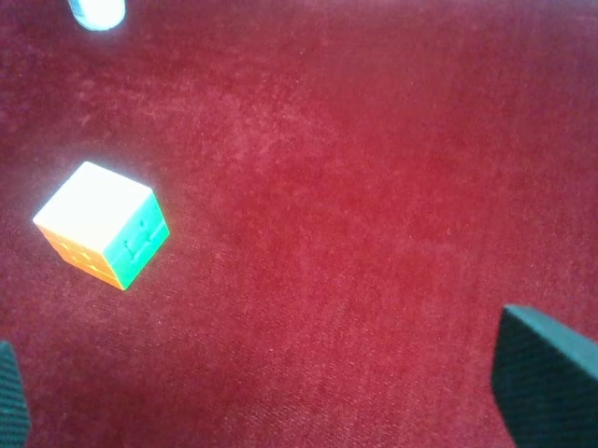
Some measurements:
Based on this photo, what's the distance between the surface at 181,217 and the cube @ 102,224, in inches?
3.0 inches
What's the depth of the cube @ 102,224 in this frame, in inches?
14.8 inches
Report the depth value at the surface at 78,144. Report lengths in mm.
486 millimeters
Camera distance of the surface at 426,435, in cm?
35.1 centimeters
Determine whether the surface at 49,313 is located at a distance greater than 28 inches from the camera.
no
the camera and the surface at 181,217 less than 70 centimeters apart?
yes
